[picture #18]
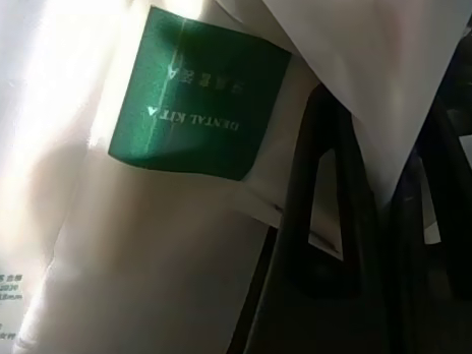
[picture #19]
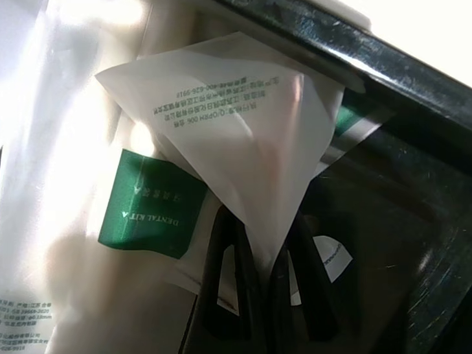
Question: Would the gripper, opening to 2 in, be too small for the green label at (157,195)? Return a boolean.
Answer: false

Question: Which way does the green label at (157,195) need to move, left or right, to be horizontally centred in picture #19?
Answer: right

